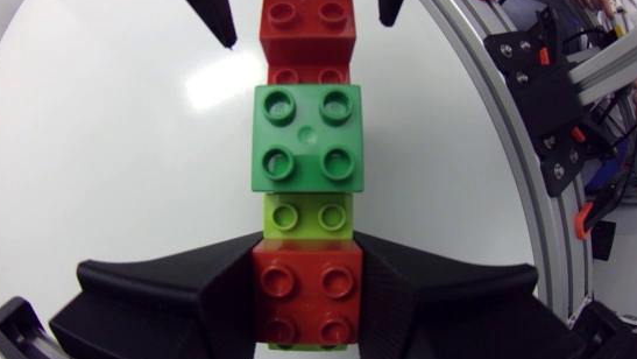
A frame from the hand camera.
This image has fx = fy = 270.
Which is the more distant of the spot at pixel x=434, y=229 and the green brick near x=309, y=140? The spot at pixel x=434, y=229
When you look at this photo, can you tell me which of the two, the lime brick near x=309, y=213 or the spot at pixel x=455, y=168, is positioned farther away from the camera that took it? The spot at pixel x=455, y=168
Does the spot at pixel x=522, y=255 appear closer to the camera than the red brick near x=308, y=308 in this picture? No
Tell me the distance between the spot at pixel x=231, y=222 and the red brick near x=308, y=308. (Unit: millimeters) 134 millimeters
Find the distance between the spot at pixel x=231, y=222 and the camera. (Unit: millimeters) 191 millimeters
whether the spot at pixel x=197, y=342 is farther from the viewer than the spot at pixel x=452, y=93 No
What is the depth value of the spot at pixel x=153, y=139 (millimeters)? 194 millimeters
